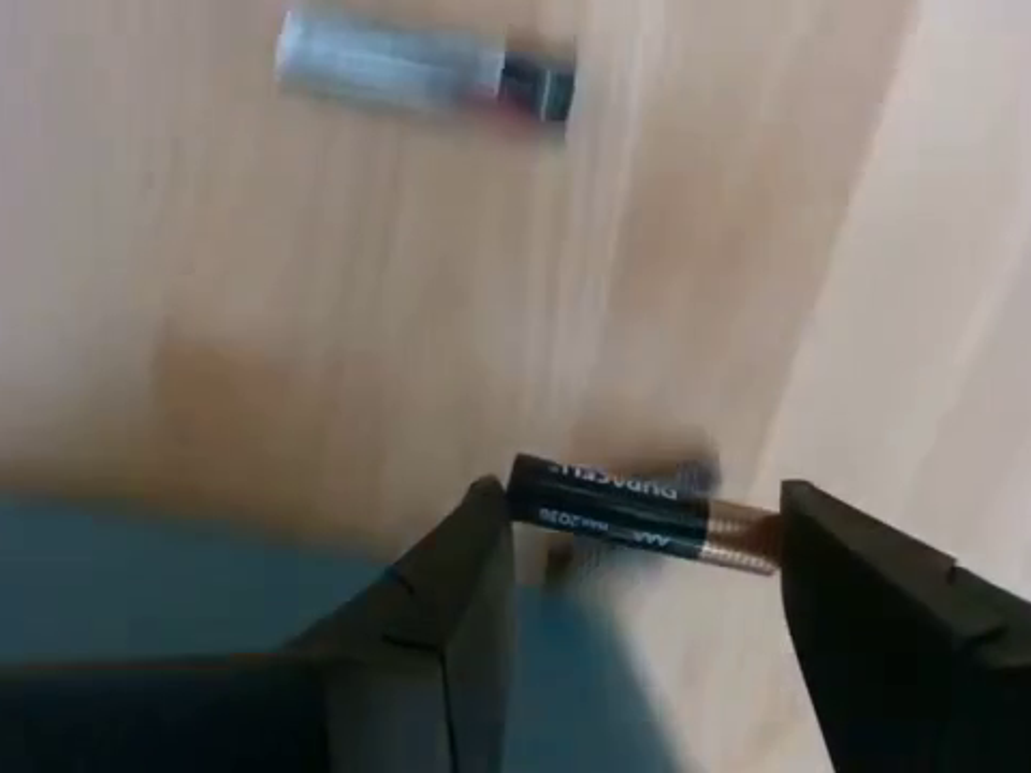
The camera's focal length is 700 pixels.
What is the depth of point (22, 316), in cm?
13.6
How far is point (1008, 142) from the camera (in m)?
0.142
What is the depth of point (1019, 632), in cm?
6.3
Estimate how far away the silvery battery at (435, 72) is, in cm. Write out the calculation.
True size ≈ 5.2 cm
Opposite edges: (279, 43), (574, 98)
Size in the image = √((574 - 279)² + (98 - 43)²) = 300 px
Depth = focal length × true size / size in the image = 700 × 5.2 / 300 = 12.1 cm
